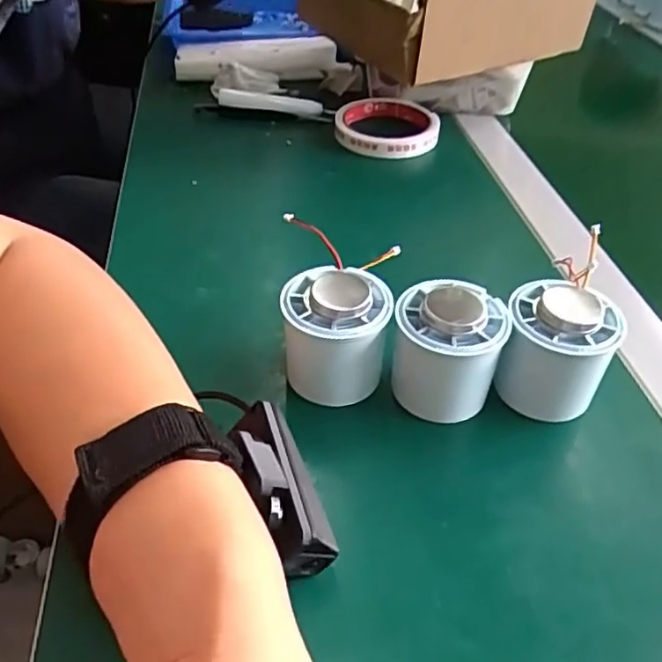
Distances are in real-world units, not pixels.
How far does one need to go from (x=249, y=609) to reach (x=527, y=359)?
0.186m

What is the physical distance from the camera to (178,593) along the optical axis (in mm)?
185

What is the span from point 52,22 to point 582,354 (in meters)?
0.713

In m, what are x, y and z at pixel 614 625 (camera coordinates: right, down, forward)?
(0.113, 0.117, 0.250)

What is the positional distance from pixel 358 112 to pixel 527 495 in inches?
16.36

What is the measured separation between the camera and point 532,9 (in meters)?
0.474

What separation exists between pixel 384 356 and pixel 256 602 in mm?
166

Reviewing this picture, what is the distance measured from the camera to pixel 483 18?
472 millimetres

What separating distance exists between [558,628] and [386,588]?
0.227ft

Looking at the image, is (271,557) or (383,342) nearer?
(271,557)

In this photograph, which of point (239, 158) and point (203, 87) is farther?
point (203, 87)

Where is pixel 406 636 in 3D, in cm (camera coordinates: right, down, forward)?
(2.9, 11.9, 24.5)

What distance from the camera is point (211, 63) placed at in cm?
62.5

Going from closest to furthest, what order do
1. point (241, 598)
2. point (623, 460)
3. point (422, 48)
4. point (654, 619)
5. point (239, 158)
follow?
1. point (241, 598)
2. point (654, 619)
3. point (623, 460)
4. point (422, 48)
5. point (239, 158)

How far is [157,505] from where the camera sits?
205mm

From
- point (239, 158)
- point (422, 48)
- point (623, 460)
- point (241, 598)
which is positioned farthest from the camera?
point (239, 158)

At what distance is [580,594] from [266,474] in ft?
0.459

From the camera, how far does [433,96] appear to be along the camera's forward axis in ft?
1.945

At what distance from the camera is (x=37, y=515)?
1.000 meters

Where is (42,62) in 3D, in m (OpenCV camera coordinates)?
(-0.344, -0.321, 0.749)

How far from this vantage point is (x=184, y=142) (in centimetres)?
59.3

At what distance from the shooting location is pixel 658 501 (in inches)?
11.52

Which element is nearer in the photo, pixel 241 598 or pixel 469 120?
pixel 241 598
